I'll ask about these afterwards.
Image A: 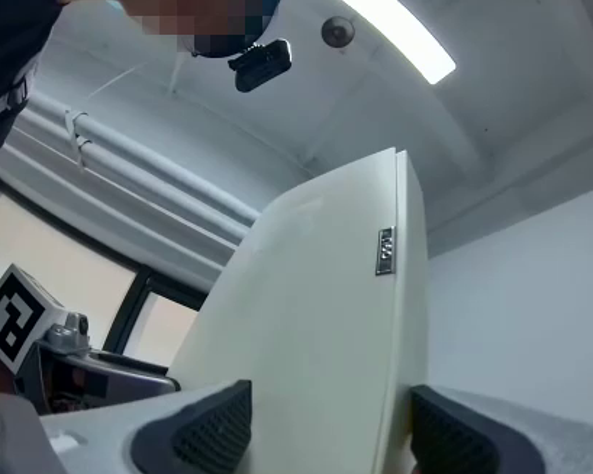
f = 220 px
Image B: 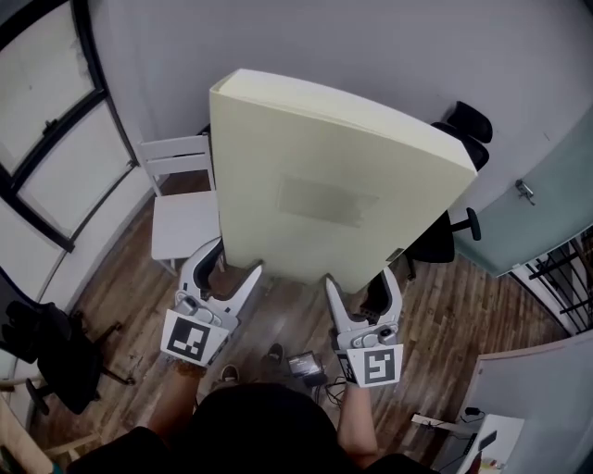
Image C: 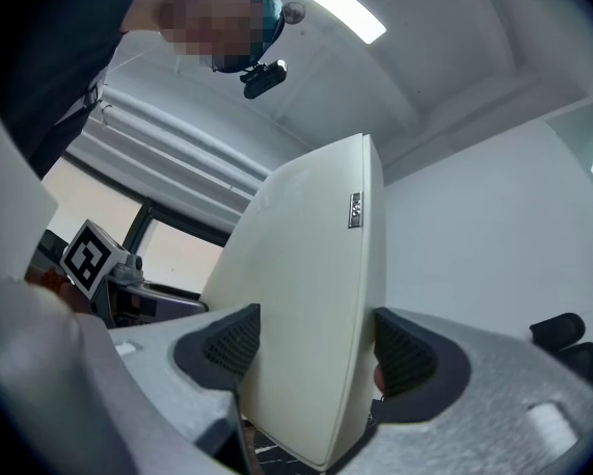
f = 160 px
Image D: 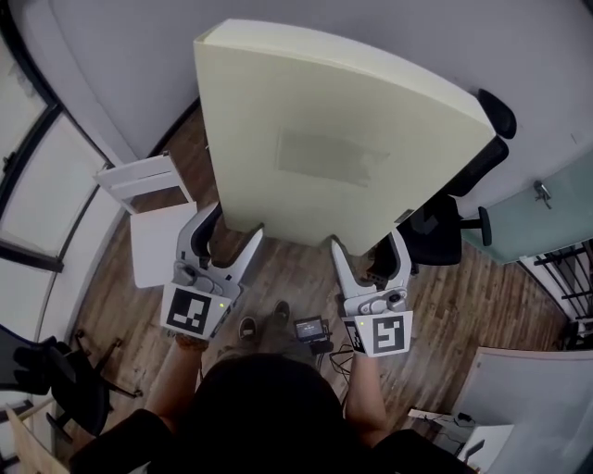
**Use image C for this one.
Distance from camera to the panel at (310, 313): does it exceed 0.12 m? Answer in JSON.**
{"answer": false}

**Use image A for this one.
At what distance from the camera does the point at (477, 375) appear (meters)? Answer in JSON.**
{"answer_m": 0.83}

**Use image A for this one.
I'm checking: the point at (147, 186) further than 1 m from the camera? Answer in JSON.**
{"answer": true}

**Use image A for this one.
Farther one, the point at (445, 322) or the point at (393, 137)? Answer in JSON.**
{"answer": "point at (393, 137)"}

